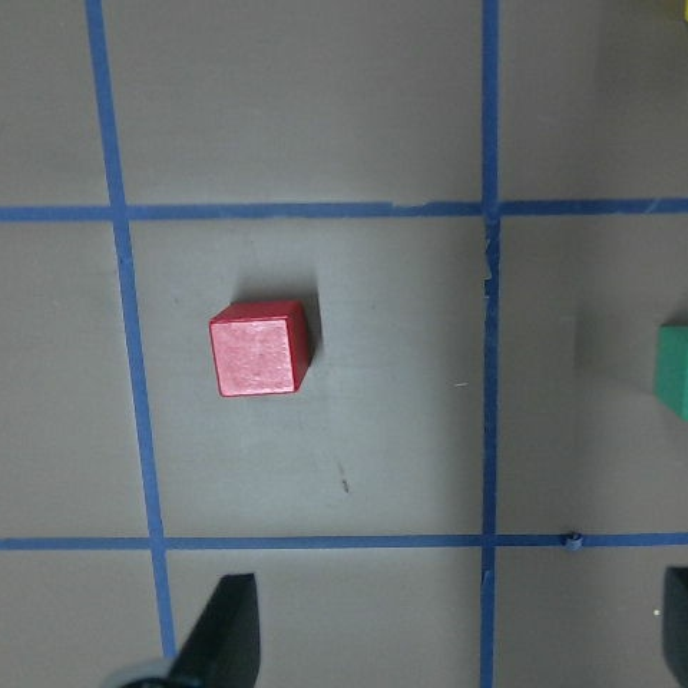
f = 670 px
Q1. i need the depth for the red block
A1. roughly 40.3 centimeters

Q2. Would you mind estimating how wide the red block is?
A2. roughly 6.3 centimeters

